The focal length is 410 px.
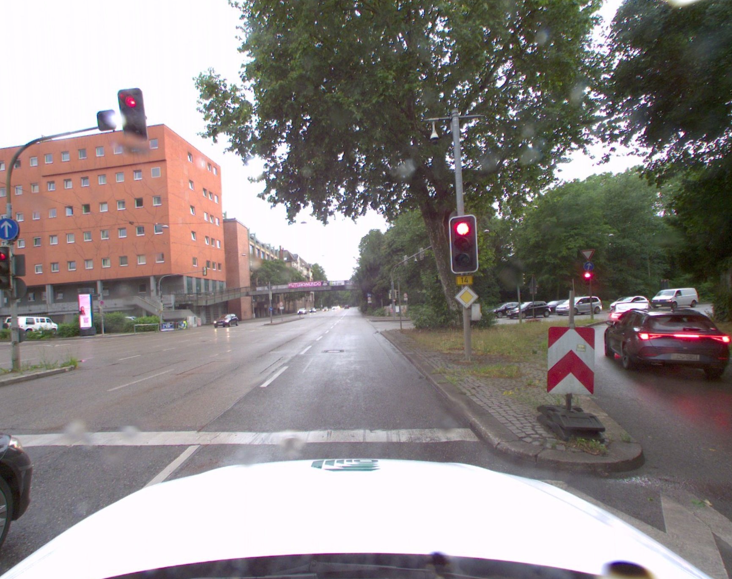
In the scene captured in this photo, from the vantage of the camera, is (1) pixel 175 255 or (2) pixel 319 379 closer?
(2) pixel 319 379

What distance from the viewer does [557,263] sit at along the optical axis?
187 ft

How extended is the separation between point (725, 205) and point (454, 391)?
17.0m

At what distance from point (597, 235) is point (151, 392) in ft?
193

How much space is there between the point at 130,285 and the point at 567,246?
60883 millimetres

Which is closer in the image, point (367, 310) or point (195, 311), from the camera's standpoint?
point (195, 311)

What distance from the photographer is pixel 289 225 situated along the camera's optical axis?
19.4 meters

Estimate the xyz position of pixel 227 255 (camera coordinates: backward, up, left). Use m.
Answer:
(-77.19, 6.42, 26.87)

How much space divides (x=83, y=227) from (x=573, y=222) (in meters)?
67.9

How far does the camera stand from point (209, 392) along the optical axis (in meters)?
7.50

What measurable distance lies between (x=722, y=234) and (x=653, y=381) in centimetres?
1618

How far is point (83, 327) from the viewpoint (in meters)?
39.2

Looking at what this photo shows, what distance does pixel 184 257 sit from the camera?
5831cm

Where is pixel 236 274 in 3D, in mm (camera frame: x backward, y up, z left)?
(-77091, 2880, 25130)

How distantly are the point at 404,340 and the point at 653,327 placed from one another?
8202mm

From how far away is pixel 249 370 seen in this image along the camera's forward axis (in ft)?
33.1

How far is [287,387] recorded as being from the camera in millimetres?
7720

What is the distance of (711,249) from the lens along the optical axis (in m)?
21.1

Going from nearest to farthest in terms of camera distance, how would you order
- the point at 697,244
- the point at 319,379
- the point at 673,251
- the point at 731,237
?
the point at 319,379 < the point at 731,237 < the point at 697,244 < the point at 673,251

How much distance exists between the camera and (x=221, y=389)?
7.67 meters

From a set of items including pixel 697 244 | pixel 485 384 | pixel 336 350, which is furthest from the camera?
pixel 697 244

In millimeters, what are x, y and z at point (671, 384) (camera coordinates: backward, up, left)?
(-8409, -1838, -5934)
